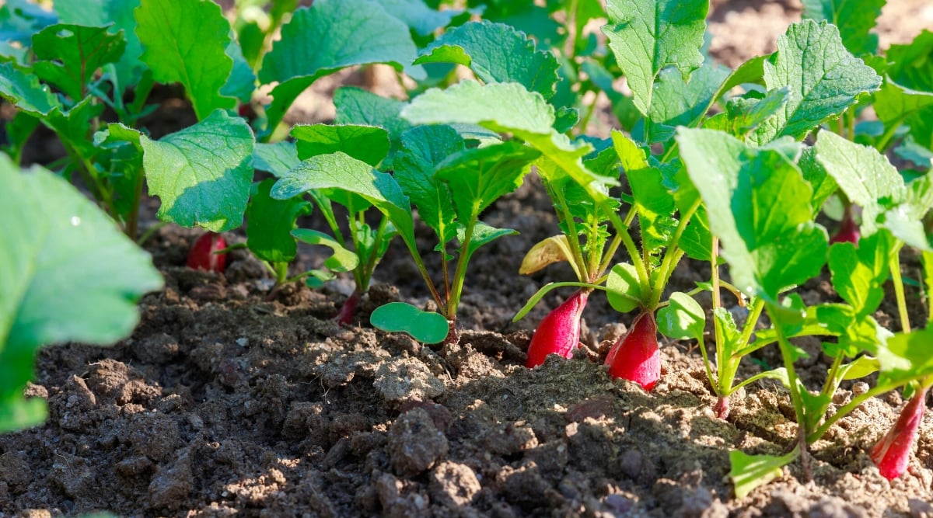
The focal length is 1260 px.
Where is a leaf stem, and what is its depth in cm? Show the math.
Location: (899, 290)
Edge pixels: (896, 247), (906, 332)
Size in pixels = sqrt((906 - 896)^2 + (332 - 247)^2) = 86 px
True size: about 3.2 cm
Distance = focal length * true size / size in pixels = 1260 * 3.2 / 86 = 46.9 cm
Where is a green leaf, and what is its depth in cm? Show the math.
Location: (517, 123)
Edge pixels: (429, 89), (617, 182)
Size in pixels = sqrt((617 - 429)^2 + (182 - 89)^2) = 210 px
True size: about 7.3 cm
Distance = focal length * true size / size in pixels = 1260 * 7.3 / 210 = 43.8 cm
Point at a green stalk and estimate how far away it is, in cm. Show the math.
Location: (717, 323)
Edge pixels: (714, 236), (717, 394)
Size in pixels = sqrt((717 - 714)^2 + (394 - 236)^2) = 158 px
True size: about 6.2 cm
Distance = focal length * true size / size in pixels = 1260 * 6.2 / 158 = 49.4 cm
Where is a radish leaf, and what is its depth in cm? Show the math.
Location: (756, 210)
Edge pixels: (705, 130), (801, 281)
Size in pixels = sqrt((801 - 705)^2 + (281 - 130)^2) = 179 px
True size: about 6.2 cm
Distance = focal length * true size / size in pixels = 1260 * 6.2 / 179 = 43.6 cm
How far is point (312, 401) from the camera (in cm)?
52.4
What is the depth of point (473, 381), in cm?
52.2
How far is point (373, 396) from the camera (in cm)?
51.7
